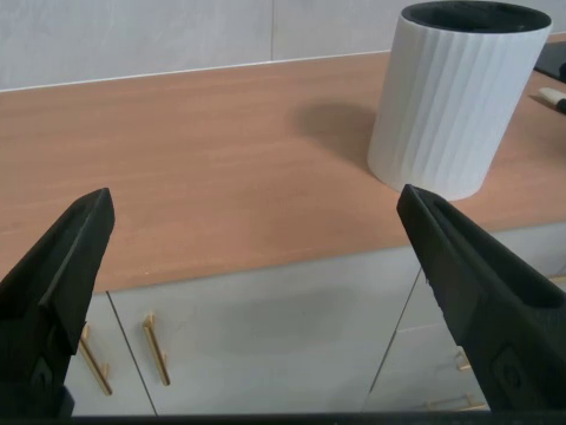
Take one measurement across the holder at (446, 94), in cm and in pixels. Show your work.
Actual span: about 13.7 cm
Edges: (385, 80), (512, 109)
Apparent span = sqrt((512 - 385)^2 + (109 - 80)^2) = 130 px
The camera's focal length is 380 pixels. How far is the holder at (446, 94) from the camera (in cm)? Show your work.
Distance = focal length * actual span / apparent span = 380 * 13.7 / 130 = 40.0 cm
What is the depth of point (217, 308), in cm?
44.9
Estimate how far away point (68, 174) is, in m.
0.544
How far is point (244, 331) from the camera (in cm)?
50.3
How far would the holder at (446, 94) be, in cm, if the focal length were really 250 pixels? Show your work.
Distance = focal length * actual span / apparent span = 250 * 13.7 / 130 = 26.3 cm
